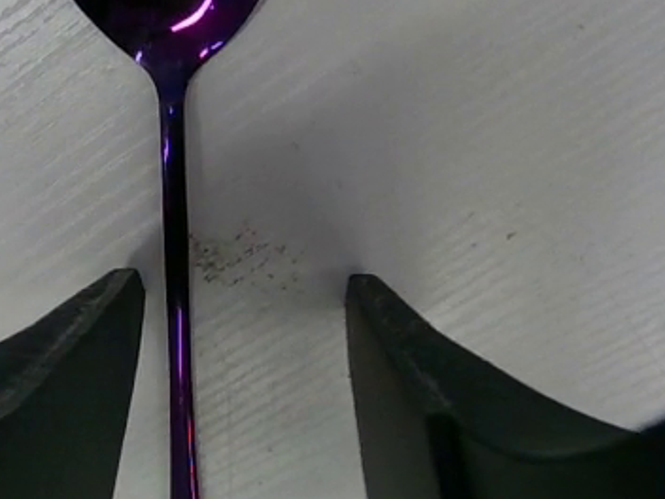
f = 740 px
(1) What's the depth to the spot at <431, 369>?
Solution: around 95 mm
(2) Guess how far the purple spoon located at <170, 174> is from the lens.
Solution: around 136 mm
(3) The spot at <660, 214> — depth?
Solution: around 147 mm
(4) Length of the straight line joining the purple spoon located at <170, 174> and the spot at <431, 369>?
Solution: around 66 mm
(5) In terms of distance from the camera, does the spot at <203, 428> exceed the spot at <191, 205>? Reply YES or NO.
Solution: YES
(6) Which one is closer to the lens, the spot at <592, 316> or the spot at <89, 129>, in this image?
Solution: the spot at <89, 129>
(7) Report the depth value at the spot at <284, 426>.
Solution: around 164 mm
